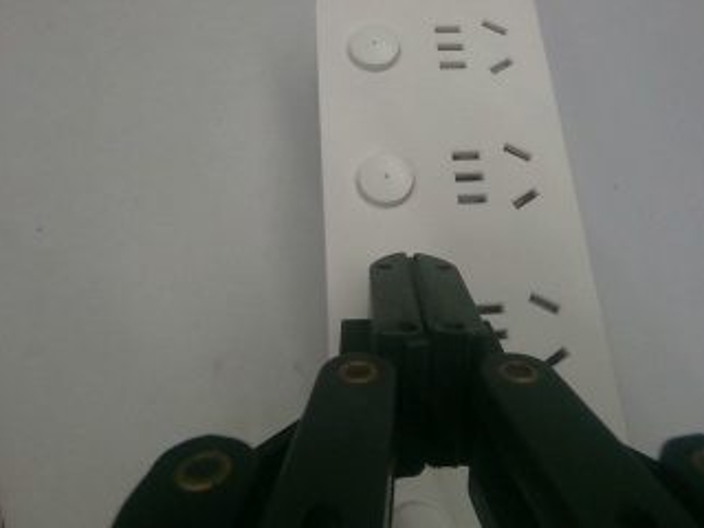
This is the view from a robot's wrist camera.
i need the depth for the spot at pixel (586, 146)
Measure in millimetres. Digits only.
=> 168
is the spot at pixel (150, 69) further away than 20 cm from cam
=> no
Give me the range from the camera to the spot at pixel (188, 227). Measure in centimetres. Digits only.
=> 15.3
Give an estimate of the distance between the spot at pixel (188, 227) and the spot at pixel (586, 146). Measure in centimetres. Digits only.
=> 14.0
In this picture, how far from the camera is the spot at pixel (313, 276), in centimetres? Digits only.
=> 15.0
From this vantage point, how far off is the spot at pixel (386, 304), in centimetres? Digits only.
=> 8.2
